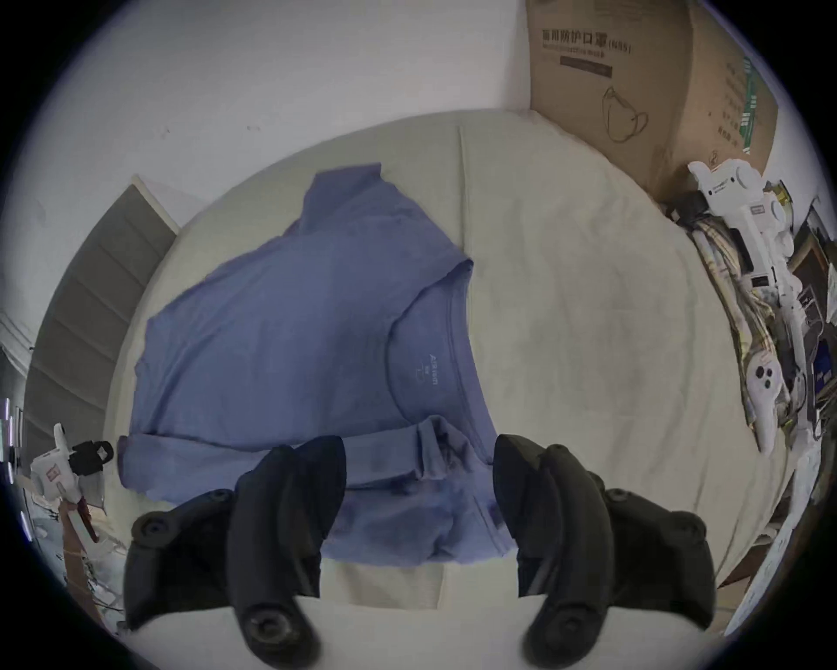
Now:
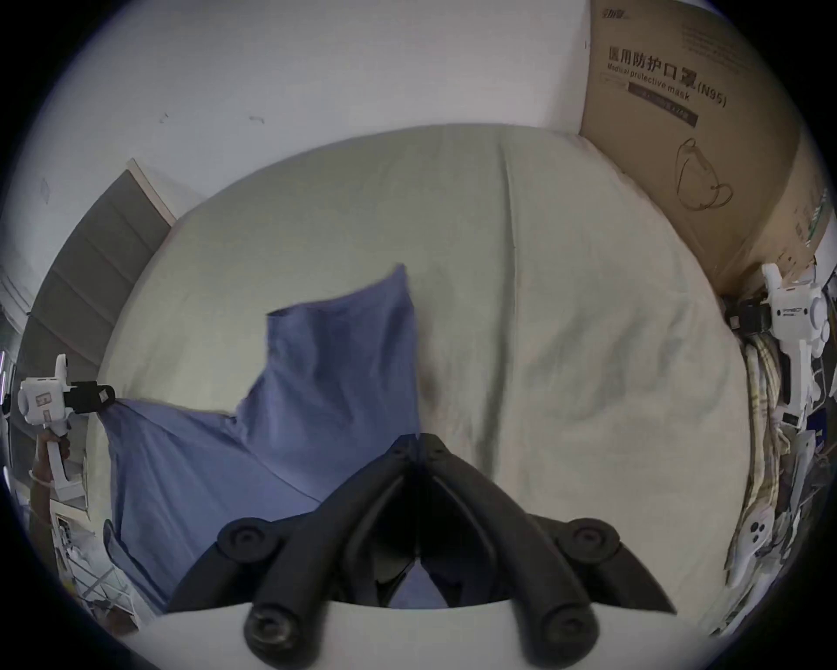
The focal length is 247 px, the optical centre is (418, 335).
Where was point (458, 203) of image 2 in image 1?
[425, 164]
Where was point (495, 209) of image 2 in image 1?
[452, 163]
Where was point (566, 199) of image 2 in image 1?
[508, 151]
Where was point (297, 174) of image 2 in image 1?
[295, 168]
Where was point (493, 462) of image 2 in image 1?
[464, 290]
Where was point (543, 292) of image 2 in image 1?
[488, 200]
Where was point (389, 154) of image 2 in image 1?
[369, 143]
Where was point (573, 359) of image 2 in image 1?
[514, 231]
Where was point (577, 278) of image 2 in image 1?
[515, 191]
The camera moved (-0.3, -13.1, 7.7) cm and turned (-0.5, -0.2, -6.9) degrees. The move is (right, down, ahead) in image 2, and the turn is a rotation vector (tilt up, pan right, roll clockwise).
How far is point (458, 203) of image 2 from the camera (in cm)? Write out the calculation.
In image 1: (425, 164)
Lens distortion: too large to triangulate
Depth by eye ≈ 29.6 cm
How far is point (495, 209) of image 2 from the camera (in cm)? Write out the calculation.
In image 1: (452, 163)
Lens distortion: too large to triangulate
Depth by eye ≈ 28.4 cm
